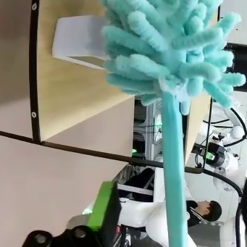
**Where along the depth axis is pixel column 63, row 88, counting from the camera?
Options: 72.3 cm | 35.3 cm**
35.3 cm

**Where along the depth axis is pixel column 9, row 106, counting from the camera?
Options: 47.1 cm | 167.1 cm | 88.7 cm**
47.1 cm

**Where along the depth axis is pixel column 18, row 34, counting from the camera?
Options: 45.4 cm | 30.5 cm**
45.4 cm

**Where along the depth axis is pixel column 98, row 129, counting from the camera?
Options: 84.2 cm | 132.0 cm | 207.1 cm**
84.2 cm

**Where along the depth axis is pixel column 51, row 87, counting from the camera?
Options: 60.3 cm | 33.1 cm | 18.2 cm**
33.1 cm

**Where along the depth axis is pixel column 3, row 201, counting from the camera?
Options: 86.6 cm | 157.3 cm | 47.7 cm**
47.7 cm

